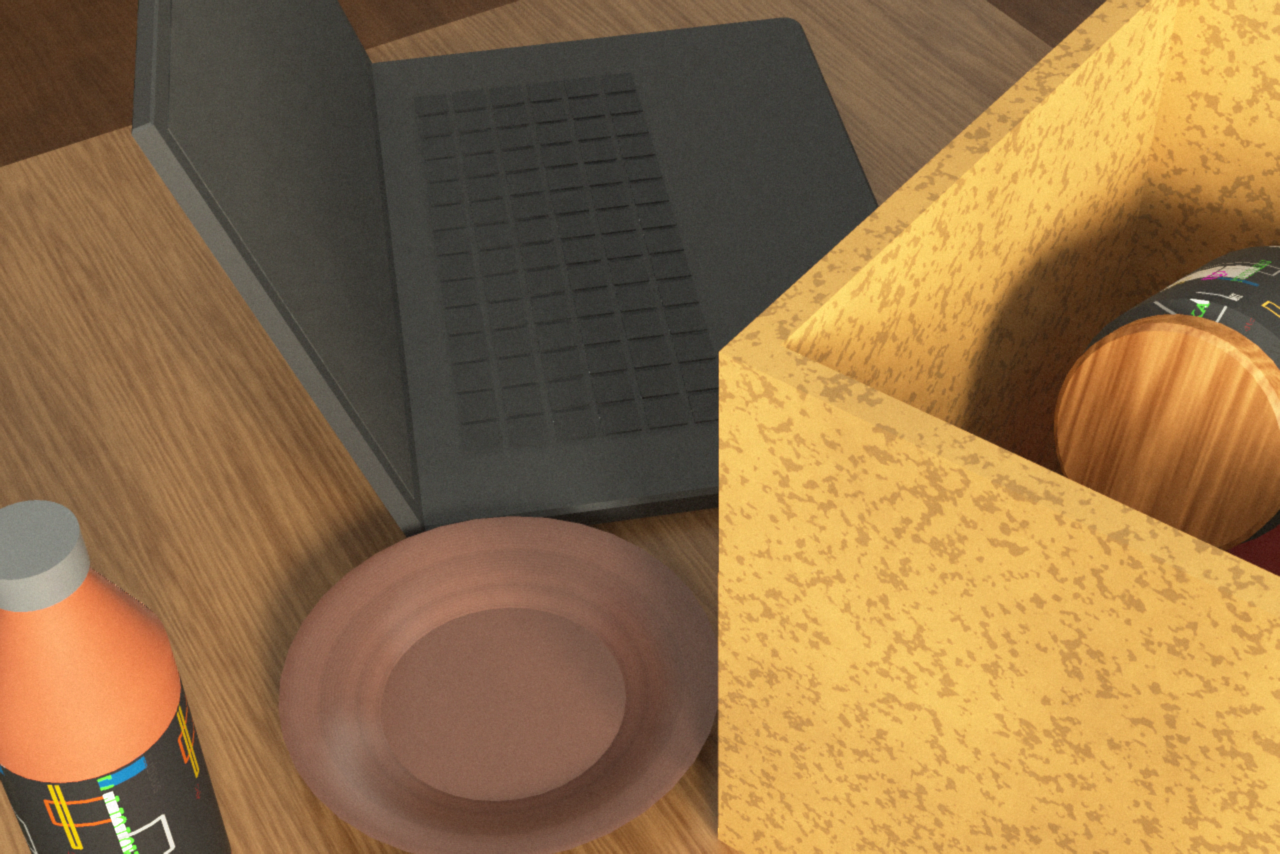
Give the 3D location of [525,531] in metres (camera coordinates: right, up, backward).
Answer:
(-0.044, -0.040, -0.743)

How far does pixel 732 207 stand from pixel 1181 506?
14.36 inches

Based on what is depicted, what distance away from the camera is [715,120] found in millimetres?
950

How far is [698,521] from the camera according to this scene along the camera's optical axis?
76.7 centimetres

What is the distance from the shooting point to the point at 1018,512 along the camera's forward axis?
470 mm

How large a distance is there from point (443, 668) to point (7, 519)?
0.215 m

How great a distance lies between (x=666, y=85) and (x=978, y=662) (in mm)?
524

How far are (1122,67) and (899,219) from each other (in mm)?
135

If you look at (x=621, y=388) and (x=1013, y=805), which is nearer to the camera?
(x=1013, y=805)

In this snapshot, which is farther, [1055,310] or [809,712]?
[1055,310]

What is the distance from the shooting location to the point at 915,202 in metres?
0.552

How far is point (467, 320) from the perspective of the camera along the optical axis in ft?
2.762

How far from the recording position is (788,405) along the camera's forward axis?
1.645 ft

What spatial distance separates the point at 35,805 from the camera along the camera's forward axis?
564 millimetres

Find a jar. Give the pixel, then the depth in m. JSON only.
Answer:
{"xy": [1185, 403], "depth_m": 0.568}

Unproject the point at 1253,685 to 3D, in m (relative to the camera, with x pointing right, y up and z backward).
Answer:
(0.144, -0.061, -0.453)

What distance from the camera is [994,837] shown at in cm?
55.4
